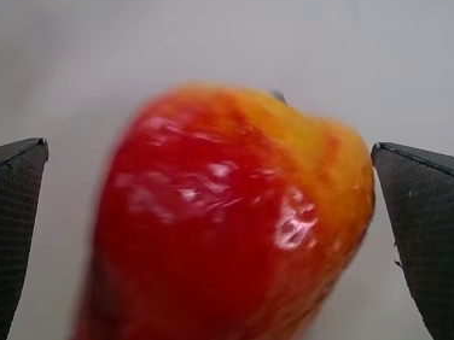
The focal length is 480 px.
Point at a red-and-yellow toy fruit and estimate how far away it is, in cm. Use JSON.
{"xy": [236, 207], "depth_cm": 7.6}
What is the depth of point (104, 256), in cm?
8.4
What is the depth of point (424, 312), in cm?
7.8
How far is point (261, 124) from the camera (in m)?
0.085
